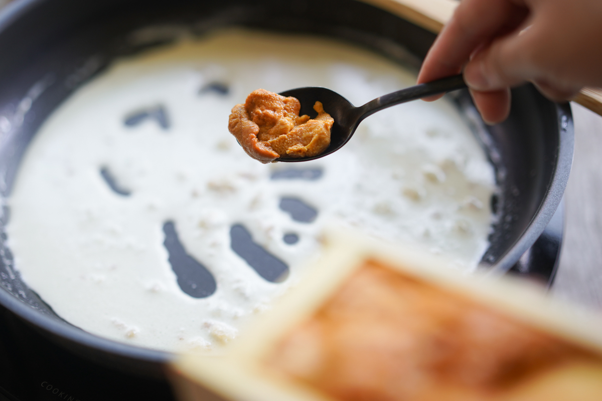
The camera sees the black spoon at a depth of 28.2 cm.
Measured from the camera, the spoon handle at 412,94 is 27.0 cm away.
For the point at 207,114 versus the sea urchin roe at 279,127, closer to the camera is the sea urchin roe at 279,127.
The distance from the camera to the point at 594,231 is 35.4 cm.
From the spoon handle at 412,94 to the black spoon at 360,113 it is 2.4 cm.
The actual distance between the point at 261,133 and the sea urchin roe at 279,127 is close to 0.8 cm.
